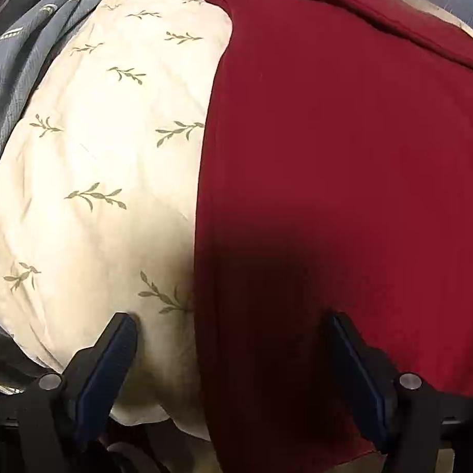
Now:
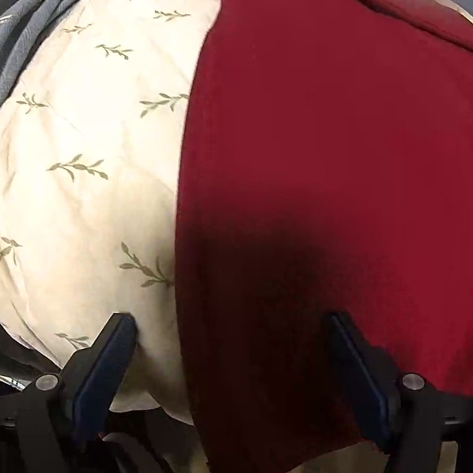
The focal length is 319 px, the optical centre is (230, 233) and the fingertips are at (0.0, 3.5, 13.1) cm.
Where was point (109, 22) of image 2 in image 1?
[120, 43]
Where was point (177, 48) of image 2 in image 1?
[190, 73]
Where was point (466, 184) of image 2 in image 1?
[465, 205]
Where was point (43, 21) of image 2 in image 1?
[52, 37]
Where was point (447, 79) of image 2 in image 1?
[449, 100]
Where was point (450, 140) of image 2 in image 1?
[451, 163]
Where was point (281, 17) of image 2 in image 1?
[290, 41]
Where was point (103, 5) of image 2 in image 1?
[113, 23]
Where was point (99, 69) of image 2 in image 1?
[112, 92]
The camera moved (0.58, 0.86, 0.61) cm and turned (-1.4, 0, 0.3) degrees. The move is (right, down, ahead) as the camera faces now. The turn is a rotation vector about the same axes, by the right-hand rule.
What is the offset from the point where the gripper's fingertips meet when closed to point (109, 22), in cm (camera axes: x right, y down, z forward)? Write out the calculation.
Same point in image 1: (120, 43)
Lens distortion: too large to triangulate
Depth ≈ 15.9 cm
Right of the camera ≈ -7.7 cm
Down from the camera ≈ -13.3 cm
From the fingertips = (right, down, depth) - fingertips = (-7.7, -13.3, 15.9) - (0.0, 3.5, 13.1) = (-7.7, -16.8, 2.8) cm
Between the fingers? no
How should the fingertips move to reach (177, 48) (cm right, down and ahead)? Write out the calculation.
Same point in image 1: (190, 73)
Lens distortion: too large to triangulate
Depth ≈ 14.7 cm
Right of the camera ≈ -2.8 cm
Down from the camera ≈ -9.8 cm
From the fingertips = (right, down, depth) - fingertips = (-2.8, -9.8, 14.7) - (0.0, 3.5, 13.1) = (-2.8, -13.3, 1.6) cm
Between the fingers? no
